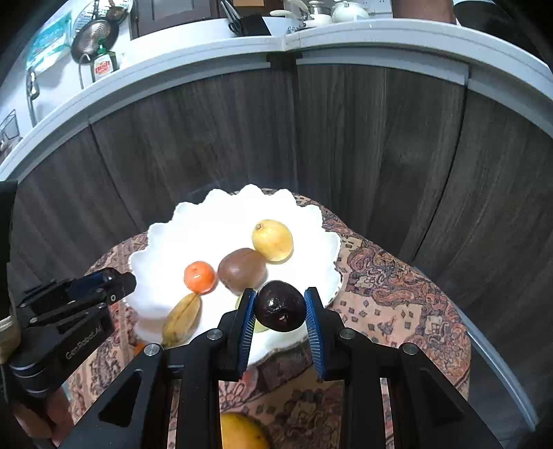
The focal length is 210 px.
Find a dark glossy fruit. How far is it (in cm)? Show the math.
Location: (242, 268)
Opposite edges: (219, 279), (265, 261)
Size in pixels = sqrt((265 - 219)**2 + (279 - 261)**2) = 49 px
Real size ~ 6.2 cm
Depth = focal length * real size / size in pixels = 210 * 6.2 / 49 = 26.6 cm
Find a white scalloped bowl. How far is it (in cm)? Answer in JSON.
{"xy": [206, 231], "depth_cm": 33.9}
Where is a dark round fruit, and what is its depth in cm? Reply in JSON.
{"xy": [279, 307], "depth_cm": 10.2}
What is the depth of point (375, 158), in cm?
31.3
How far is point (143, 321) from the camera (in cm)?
20.1
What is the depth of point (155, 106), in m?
0.30
